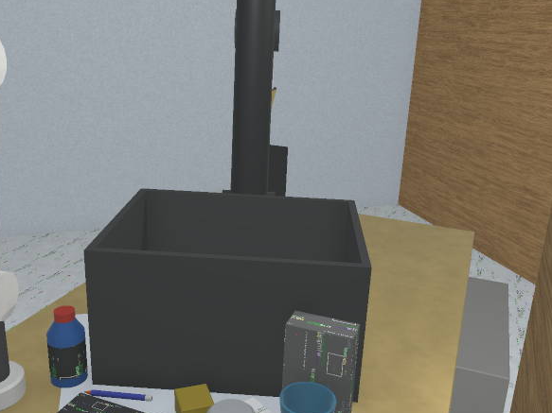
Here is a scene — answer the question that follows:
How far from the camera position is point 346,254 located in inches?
41.83

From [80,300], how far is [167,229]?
22.3 cm

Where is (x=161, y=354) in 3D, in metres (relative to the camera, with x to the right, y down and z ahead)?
(-0.169, 0.219, 0.865)

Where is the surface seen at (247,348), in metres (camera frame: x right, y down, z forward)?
(-0.041, 0.207, 0.855)

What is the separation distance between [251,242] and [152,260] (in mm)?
320

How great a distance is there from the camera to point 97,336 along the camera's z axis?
861 millimetres

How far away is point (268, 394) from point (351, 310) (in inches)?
7.34

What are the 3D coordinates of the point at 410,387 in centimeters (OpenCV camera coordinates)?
(21.0, 28.2, 91.8)

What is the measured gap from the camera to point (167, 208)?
1099 mm

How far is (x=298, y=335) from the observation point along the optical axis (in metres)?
0.761

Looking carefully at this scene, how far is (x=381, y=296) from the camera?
1.207 m

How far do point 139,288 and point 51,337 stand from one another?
15.4cm

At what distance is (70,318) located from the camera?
2.818 ft

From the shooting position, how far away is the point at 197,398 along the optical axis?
81.3 centimetres

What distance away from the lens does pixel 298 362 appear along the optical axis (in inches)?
30.43

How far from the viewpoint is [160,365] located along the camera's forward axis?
871 millimetres

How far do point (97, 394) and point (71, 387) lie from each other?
0.051 meters
